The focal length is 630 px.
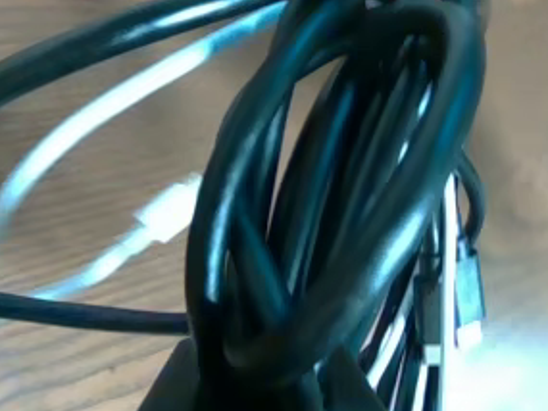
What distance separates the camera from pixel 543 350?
53.4 cm

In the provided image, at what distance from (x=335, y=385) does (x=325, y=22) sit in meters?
0.051

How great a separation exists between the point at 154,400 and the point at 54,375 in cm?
19.6

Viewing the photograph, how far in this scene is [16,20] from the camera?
26.5 centimetres

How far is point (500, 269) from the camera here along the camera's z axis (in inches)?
20.09

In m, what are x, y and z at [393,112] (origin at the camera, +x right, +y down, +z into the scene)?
(0.018, -0.014, 0.093)

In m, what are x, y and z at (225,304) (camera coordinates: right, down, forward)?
(-0.006, 0.013, 0.082)

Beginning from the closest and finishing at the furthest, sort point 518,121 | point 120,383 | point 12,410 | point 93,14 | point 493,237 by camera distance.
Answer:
1. point 12,410
2. point 120,383
3. point 93,14
4. point 493,237
5. point 518,121

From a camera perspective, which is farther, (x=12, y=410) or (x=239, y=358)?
(x=12, y=410)

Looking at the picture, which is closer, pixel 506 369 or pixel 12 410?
pixel 12 410

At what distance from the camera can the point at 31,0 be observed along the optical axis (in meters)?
0.272

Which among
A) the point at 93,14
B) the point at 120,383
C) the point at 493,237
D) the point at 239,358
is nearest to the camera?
the point at 239,358

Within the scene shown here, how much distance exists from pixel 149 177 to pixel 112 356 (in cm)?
8.3

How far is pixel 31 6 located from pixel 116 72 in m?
0.047

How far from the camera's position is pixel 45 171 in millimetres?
255

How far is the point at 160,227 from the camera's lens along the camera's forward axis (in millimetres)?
288

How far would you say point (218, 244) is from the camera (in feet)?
0.265

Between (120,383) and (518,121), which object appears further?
(518,121)

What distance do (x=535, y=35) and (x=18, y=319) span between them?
2.001 ft

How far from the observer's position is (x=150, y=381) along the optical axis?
281 millimetres

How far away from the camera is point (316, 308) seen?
0.073 meters

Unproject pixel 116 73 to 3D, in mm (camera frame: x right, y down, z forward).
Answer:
(-76, -63, 295)

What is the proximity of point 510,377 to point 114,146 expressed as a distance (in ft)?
1.184
